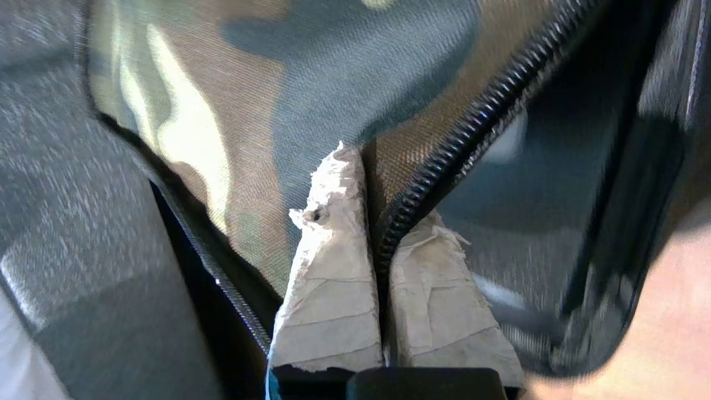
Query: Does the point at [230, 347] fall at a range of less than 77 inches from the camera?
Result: Yes
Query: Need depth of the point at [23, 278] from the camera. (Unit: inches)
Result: 21.2
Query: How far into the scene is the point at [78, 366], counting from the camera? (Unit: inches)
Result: 24.1
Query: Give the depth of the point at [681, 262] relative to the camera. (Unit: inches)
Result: 11.8
